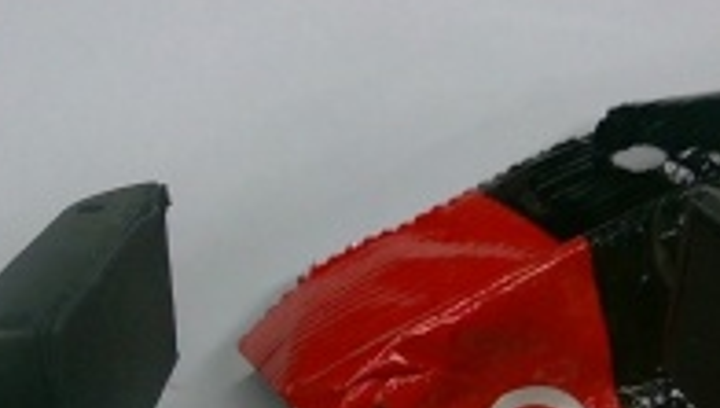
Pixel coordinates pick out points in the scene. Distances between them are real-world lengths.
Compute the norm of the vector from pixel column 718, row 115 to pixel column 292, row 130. Roughly 83 mm.
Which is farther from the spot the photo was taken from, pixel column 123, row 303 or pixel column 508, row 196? Pixel column 508, row 196, I'd say.
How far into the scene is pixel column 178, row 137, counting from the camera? Estimated at 163 mm.
